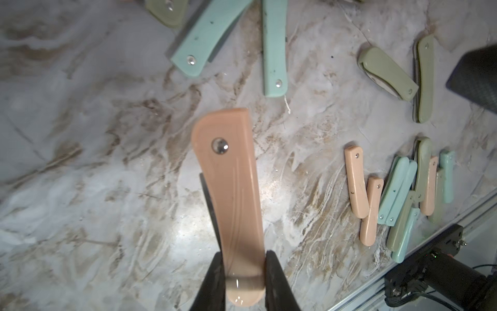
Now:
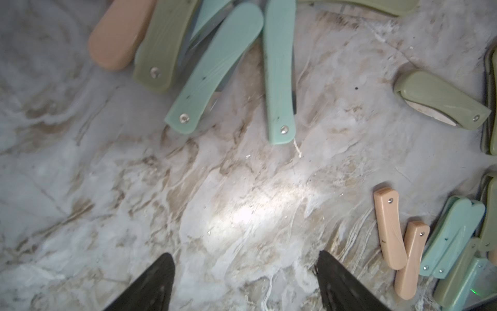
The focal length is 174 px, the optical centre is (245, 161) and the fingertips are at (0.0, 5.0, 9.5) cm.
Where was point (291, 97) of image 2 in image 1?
[284, 54]
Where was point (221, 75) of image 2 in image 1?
[227, 23]
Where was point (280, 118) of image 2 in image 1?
[276, 72]
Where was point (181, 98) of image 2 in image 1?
[189, 38]
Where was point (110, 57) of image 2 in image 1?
out of view
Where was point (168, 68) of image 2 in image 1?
[182, 3]
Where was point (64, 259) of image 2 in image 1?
[37, 217]
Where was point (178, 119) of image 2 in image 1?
[185, 60]
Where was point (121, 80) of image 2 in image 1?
[125, 13]
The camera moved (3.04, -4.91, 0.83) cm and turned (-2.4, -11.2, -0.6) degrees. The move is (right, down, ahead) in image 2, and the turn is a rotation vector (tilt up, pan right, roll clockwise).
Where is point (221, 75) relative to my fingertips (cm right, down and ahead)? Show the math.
Match in image 1: (227, 23)
Lens distortion: small
With the camera's turn undone = (227, 23) rotated by (2.4, 11.2, 0.6) degrees = (263, 11)
Parallax in y = 11 - 75 = -64 px
Pixels from centre = 11 - 161 = -150 px
Depth = (focal length × move down - pixels from centre × move ahead) / parallax = (174 × (-4.91) - (-150) × 0.83) / (-64) = (-854.34 - (-124.5)) / (-64) = -729.84 / (-64) = 11.4 cm
Right of the camera ≈ -1.6 cm
Down from the camera ≈ -5.2 cm
Offset = (right, down, depth) - fingertips = (-1.6, -5.2, 11.4) - (0.0, 5.0, 9.5) = (-1.6, -10.2, 1.9) cm
Would the fingertips close on that exact spot? no
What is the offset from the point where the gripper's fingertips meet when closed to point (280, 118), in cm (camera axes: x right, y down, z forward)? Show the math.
Match in image 1: (276, 72)
Lens distortion: small
With the camera's turn undone = (276, 72) rotated by (2.4, 11.2, 0.6) degrees = (315, 58)
Parallax in y = 58 - 118 = -60 px
Pixels from centre = 58 - 161 = -103 px
Depth = (focal length × move down - pixels from centre × move ahead) / parallax = (174 × (-4.91) - (-103) × 0.83) / (-60) = (-854.34 - (-85.49)) / (-60) = -768.85 / (-60) = 12.8 cm
Right of the camera ≈ 2.6 cm
Down from the camera ≈ -2.9 cm
Offset = (right, down, depth) - fingertips = (2.6, -2.9, 12.8) - (0.0, 5.0, 9.5) = (2.6, -7.9, 3.3) cm
Would the fingertips close on that exact spot? no
